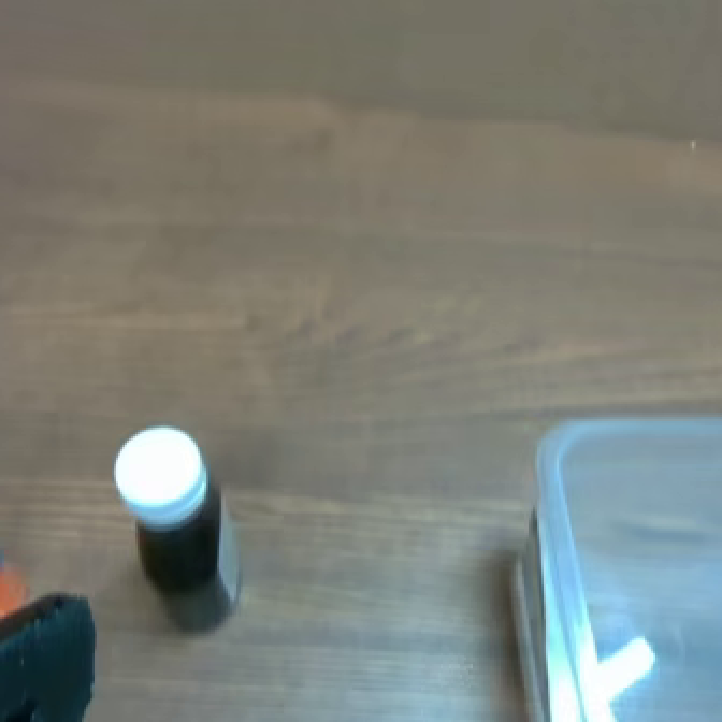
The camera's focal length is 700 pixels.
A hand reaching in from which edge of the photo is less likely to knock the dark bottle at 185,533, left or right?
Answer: right
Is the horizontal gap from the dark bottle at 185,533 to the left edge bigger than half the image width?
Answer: no
